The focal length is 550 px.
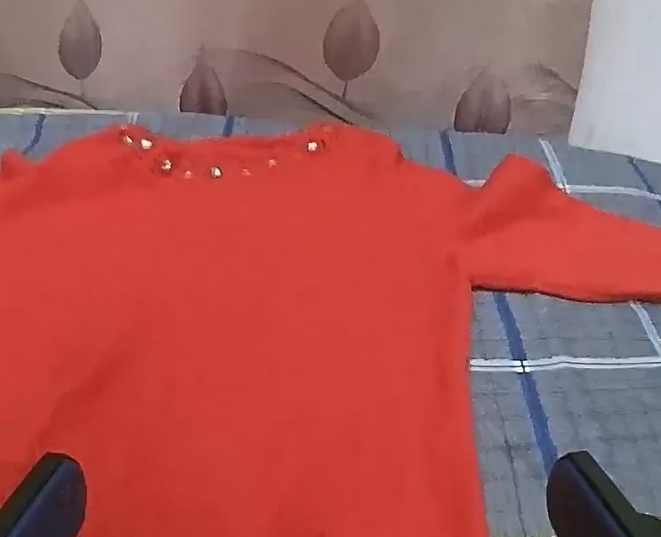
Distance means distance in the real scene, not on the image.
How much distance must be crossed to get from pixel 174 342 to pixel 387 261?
0.420 ft

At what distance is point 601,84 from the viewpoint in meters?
0.515

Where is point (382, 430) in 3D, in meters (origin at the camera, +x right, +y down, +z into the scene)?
(0.020, 0.063, 0.206)

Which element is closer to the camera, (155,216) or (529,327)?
(529,327)

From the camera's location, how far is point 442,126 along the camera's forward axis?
557 millimetres

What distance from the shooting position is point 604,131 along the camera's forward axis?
1.783 feet

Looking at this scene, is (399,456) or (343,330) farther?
(343,330)

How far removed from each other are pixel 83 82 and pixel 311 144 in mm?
316

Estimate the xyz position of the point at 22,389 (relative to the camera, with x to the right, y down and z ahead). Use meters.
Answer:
(-0.136, 0.052, 0.209)

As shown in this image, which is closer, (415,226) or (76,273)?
(76,273)

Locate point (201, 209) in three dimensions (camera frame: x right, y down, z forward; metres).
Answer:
(-0.083, -0.039, 0.345)

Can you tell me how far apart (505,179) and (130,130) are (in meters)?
0.292

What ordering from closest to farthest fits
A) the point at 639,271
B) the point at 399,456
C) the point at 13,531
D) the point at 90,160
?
the point at 13,531 < the point at 399,456 < the point at 639,271 < the point at 90,160

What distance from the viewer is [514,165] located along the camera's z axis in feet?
1.267

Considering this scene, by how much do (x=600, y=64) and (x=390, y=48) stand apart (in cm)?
22.7

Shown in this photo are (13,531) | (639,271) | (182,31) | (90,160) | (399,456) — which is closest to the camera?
(13,531)

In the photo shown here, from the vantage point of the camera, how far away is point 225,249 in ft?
1.018

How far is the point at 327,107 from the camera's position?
546 millimetres

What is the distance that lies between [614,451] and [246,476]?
157 millimetres

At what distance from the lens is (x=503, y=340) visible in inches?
10.42

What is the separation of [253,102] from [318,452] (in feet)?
1.414

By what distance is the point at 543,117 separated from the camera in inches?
21.47

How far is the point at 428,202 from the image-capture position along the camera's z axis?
35.3cm
